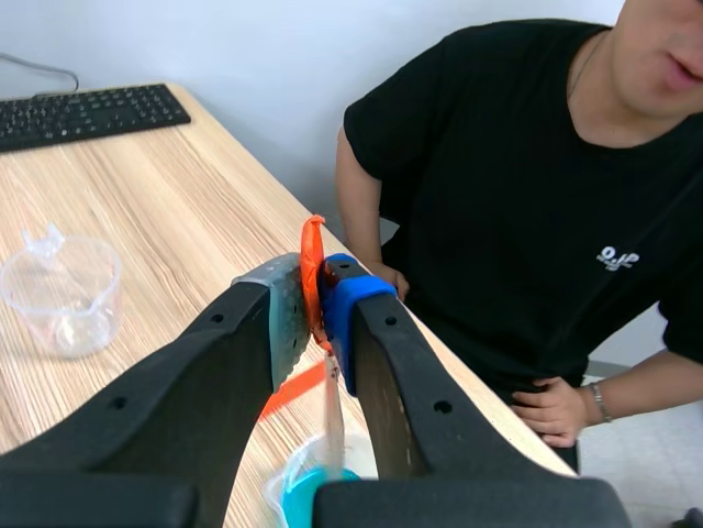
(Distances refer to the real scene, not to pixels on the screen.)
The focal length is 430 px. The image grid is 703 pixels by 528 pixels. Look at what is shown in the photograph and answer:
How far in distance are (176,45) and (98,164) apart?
0.989ft

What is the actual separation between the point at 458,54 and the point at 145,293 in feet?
1.623

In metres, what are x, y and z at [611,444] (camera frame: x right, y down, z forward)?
(0.838, 0.607, 1.407)

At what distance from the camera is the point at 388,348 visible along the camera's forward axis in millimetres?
80

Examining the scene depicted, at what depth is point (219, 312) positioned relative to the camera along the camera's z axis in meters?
0.090

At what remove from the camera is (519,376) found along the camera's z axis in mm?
659

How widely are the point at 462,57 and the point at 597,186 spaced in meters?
0.239

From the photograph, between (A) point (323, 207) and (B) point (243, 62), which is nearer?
(B) point (243, 62)

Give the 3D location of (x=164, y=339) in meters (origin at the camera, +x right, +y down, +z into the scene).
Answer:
(-0.204, 0.081, 0.449)

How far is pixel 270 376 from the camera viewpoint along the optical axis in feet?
0.349

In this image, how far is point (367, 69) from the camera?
0.795 m

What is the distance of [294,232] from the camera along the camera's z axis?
60.2 cm

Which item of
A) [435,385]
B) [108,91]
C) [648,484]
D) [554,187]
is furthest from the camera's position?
[648,484]

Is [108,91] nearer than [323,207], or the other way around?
[108,91]

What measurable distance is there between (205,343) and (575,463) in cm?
71.6

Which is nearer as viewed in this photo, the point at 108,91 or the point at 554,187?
the point at 554,187

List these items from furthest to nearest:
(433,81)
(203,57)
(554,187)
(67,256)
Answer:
(203,57) → (433,81) → (554,187) → (67,256)

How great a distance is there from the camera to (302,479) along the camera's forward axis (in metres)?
0.340

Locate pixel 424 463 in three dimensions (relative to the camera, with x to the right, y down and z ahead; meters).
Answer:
(0.009, 0.027, 0.057)

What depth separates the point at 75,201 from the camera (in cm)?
55.3

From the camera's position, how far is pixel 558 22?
0.530 metres

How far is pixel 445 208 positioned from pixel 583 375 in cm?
37.5

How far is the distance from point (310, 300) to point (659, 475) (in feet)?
5.647
